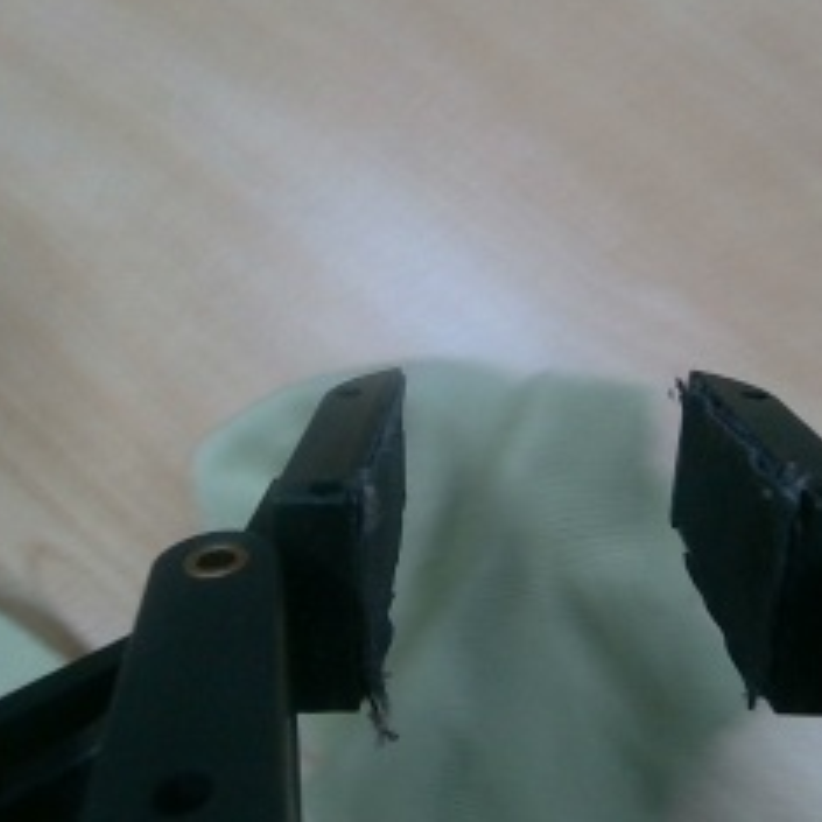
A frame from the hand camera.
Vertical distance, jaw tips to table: 4 cm.
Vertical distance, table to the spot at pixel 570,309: 0 cm.
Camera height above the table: 14 cm.
